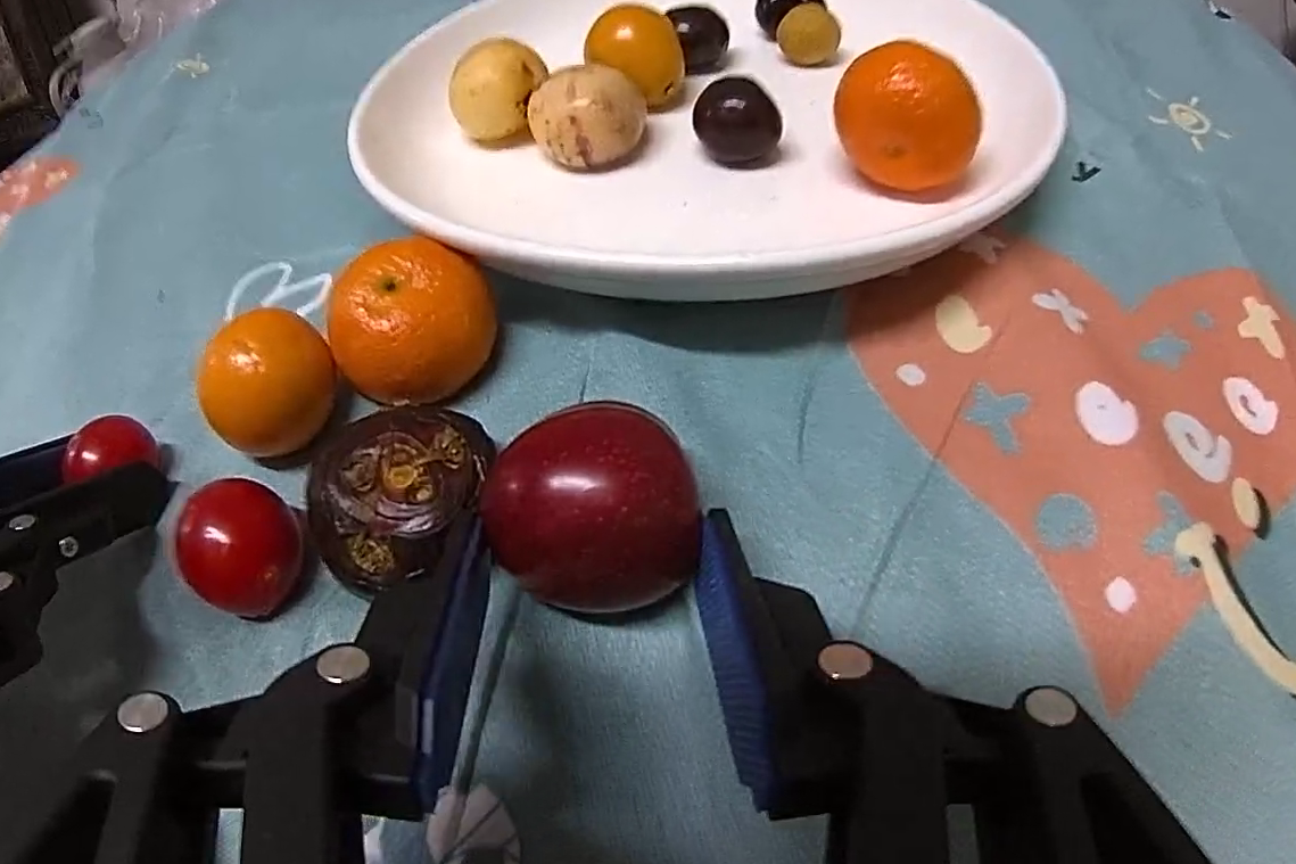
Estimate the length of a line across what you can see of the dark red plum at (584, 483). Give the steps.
Real size ≈ 3.9 cm
Opposite edges: (567, 408), (614, 614)
Apparent size = √((614 − 567)² + (614 − 408)²) = 211 px
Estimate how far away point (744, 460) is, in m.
0.152
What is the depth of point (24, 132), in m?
1.189
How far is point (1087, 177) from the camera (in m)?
0.195
